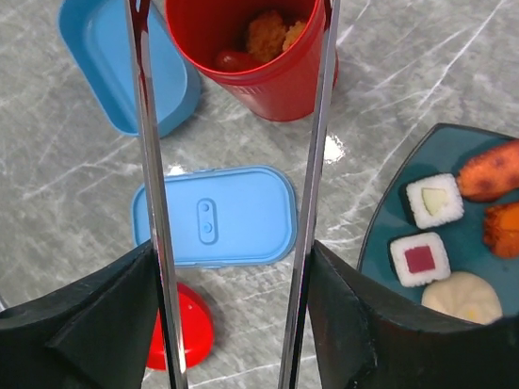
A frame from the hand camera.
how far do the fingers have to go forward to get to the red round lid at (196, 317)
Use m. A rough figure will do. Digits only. 0.07
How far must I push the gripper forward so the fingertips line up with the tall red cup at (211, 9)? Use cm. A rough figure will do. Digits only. 21
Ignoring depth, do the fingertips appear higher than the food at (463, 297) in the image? yes
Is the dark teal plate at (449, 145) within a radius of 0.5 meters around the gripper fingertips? yes
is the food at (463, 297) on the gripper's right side yes
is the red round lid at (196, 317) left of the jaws yes
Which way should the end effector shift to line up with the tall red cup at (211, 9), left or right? left
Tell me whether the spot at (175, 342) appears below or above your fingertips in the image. below
